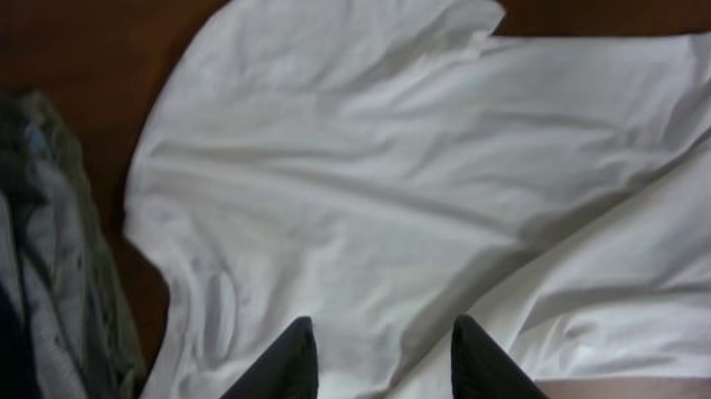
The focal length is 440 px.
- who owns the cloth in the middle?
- Can't tell from the photo.
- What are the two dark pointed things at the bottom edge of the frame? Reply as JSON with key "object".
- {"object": "gripper fingers"}
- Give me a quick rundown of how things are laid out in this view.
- A white cloth, rumpled and with some folds, covers most of a dark brown surface. Some darker bunched fabric sits along the left edge. Two dark gripper tips poke in from the bottom.
- What's the camera's distance to the white T-shirt at [400, 168]? A rough figure will do. Don't use digits.
- thirty-six centimetres
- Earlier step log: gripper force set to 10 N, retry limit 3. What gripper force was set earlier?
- 10 N
